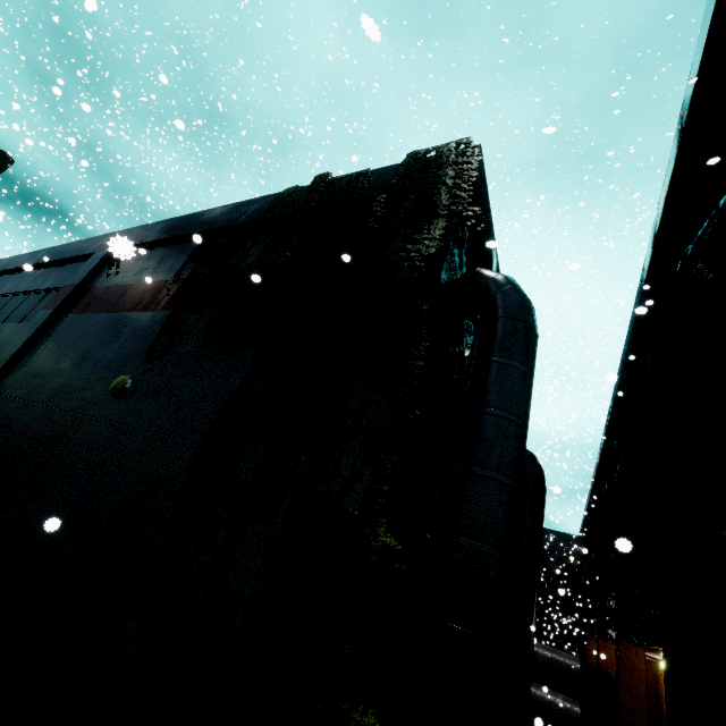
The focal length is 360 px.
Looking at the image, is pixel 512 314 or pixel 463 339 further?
pixel 463 339

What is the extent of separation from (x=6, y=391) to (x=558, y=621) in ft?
185

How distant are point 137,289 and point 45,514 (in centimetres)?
555

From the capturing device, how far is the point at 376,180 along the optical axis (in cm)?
702

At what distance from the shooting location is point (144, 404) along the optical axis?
246 inches

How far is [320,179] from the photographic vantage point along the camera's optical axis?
25.3 ft

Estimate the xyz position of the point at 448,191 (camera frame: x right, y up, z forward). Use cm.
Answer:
(136, 273, 577)

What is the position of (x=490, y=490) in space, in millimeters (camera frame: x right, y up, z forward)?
(1526, -1526, 4340)

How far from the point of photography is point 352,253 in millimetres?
6141

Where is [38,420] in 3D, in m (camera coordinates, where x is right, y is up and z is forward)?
(-6.63, -1.17, 7.41)

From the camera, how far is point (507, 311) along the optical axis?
566 cm

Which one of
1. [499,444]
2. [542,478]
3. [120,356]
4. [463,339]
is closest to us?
[499,444]

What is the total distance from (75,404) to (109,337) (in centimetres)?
178

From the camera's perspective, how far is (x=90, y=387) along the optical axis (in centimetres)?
732

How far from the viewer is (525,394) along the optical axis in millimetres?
5066

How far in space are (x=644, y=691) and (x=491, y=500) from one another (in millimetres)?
19305

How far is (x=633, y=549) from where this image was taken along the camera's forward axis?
1689 cm

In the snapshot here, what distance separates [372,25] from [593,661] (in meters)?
43.3

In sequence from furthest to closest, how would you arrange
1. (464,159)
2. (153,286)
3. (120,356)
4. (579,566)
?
(579,566) → (153,286) → (120,356) → (464,159)

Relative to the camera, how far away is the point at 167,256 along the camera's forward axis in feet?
31.6

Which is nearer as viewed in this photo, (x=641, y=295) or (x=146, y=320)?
(x=146, y=320)

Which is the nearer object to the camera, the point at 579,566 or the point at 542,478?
the point at 542,478

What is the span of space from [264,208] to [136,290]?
3.95 meters
